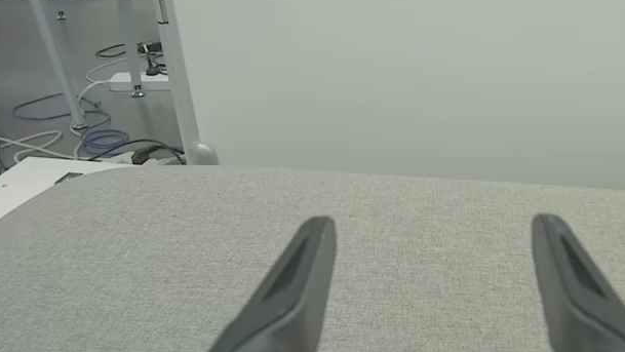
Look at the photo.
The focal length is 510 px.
the point at (291, 162) z-depth (cm) = 80
the point at (194, 233) z-depth (cm) = 41
the point at (437, 245) z-depth (cm) = 36
the point at (390, 250) z-depth (cm) = 36
the point at (392, 180) z-depth (cm) = 48
the point at (68, 167) z-depth (cm) = 95
camera range to the point at (206, 69) (cm) = 76
